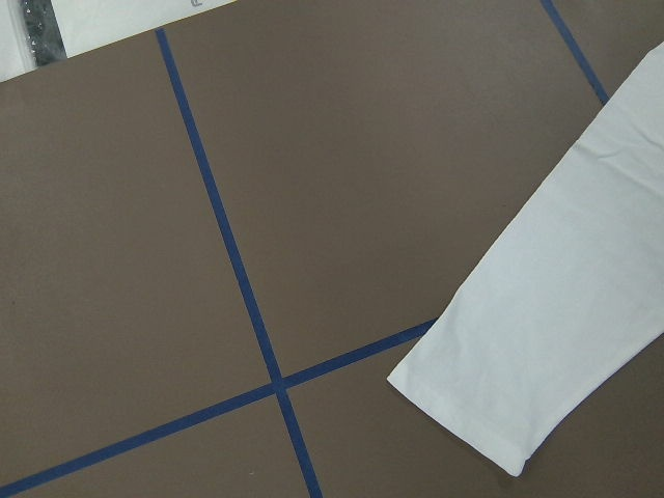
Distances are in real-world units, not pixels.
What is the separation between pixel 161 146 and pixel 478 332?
356 millimetres

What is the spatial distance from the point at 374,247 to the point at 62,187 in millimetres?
313

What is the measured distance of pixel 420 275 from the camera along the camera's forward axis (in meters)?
0.446

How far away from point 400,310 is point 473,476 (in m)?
0.150

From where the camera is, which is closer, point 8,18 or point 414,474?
point 414,474

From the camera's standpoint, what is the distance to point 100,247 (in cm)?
46.1

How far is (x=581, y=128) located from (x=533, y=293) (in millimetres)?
177

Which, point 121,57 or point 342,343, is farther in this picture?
point 121,57

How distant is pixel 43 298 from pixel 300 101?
1.025 feet

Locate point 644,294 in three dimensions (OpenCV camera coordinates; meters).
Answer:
(0.282, 0.038, 0.435)

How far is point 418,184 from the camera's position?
0.468 meters

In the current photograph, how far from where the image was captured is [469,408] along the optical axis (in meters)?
0.414

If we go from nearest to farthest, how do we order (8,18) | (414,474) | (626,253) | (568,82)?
(414,474)
(626,253)
(568,82)
(8,18)

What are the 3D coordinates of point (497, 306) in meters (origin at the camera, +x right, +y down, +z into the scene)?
(0.149, 0.049, 0.436)

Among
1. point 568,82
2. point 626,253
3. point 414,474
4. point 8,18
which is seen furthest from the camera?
point 8,18

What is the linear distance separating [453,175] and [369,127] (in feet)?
0.317

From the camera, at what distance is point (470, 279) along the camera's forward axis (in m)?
0.443

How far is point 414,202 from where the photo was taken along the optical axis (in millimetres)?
464

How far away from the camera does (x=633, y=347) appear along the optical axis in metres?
0.423

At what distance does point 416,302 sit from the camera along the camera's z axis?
44.0cm

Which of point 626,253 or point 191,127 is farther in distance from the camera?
point 191,127

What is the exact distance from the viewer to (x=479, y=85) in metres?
0.493

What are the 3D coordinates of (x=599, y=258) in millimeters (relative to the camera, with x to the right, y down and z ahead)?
(246, 6, 444)
